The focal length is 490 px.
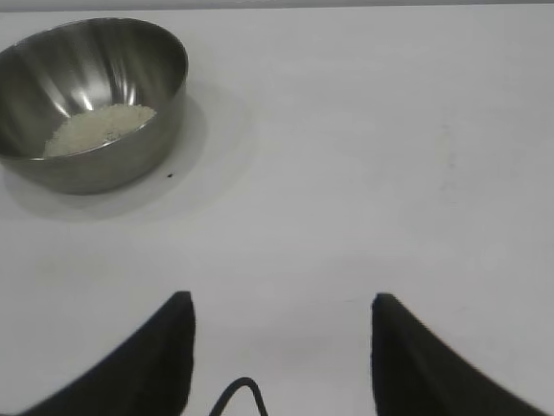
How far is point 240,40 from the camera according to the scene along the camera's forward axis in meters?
0.59

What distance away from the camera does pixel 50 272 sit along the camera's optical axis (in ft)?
1.28

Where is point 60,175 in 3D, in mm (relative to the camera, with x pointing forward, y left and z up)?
(379, 164, 25)

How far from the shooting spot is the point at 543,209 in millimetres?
389

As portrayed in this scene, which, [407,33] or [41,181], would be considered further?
[407,33]

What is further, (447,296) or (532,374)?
(447,296)

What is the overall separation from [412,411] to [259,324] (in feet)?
0.85

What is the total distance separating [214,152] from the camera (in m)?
0.47

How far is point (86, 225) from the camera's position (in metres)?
0.42

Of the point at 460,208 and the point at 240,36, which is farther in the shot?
the point at 240,36

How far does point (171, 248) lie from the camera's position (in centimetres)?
39.5

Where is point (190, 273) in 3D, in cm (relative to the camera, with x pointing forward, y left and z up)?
(37.8, 6.6, -5.0)

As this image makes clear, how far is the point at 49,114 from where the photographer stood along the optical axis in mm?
471

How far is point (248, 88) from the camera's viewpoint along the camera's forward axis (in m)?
0.53

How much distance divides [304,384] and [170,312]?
22.9 centimetres

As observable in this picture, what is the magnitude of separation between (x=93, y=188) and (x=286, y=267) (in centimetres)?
17.6

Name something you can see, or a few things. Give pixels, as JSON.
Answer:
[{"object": "thin black cable", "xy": [245, 381]}]

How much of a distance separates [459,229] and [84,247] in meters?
0.30
